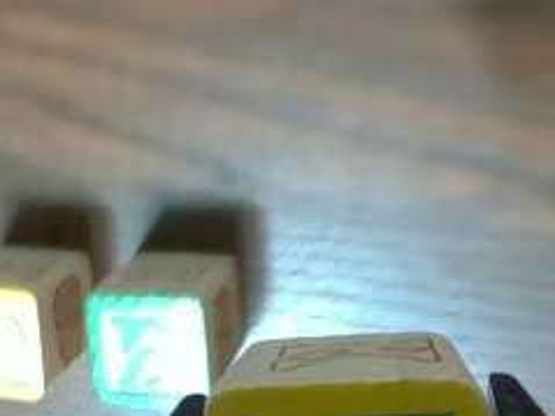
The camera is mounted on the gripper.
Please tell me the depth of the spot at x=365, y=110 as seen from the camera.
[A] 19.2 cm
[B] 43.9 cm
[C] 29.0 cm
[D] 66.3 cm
[A] 19.2 cm
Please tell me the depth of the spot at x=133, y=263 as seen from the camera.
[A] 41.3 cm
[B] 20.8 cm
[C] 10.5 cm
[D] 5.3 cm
[B] 20.8 cm
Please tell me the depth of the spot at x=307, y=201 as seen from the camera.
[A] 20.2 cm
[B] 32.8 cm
[A] 20.2 cm
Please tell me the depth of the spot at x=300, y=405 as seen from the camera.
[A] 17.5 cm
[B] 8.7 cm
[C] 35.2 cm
[B] 8.7 cm
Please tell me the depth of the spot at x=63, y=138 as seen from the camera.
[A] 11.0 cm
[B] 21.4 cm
[B] 21.4 cm
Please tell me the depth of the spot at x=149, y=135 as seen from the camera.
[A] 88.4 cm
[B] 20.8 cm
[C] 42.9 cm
[B] 20.8 cm
